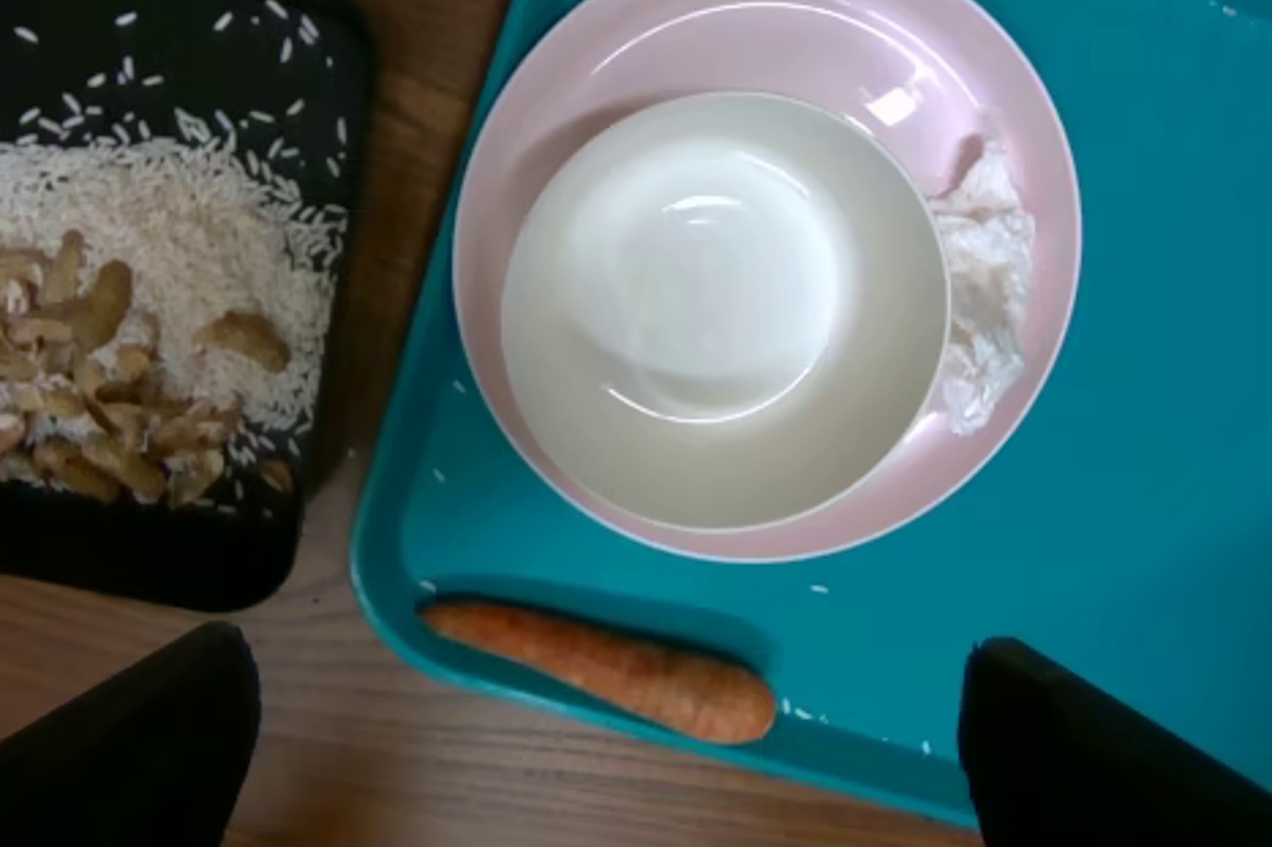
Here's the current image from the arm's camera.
the white bowl width - 12.5 centimetres.
real distance the white bowl at (728, 287) to the carrot at (679, 687) - 13.3 centimetres.
